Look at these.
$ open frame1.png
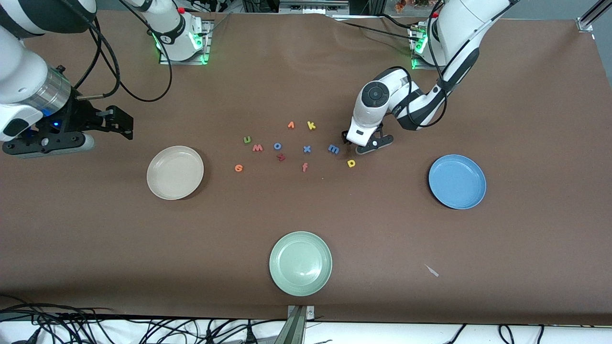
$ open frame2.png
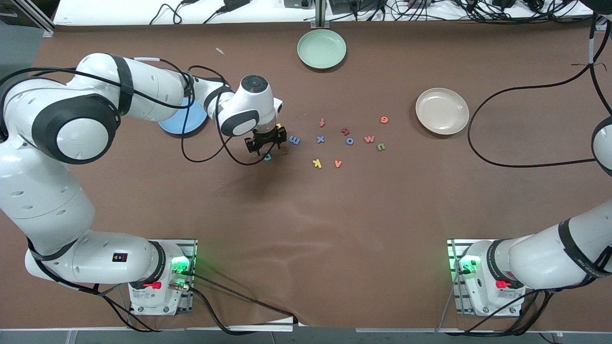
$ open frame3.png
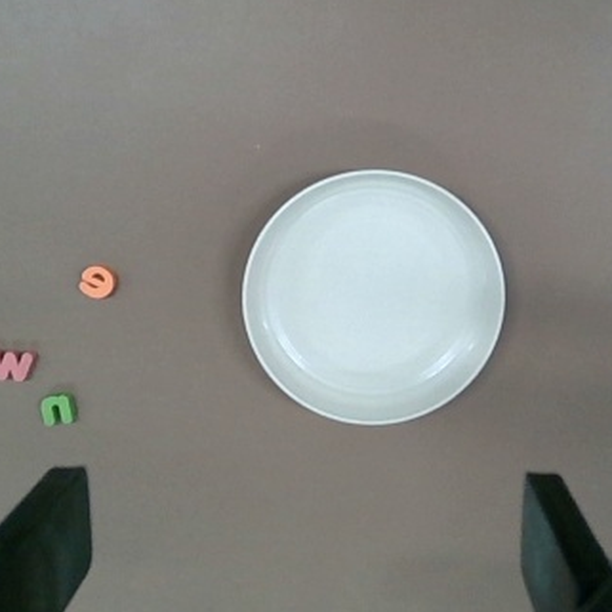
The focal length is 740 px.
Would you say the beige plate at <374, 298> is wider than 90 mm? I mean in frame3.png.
Yes
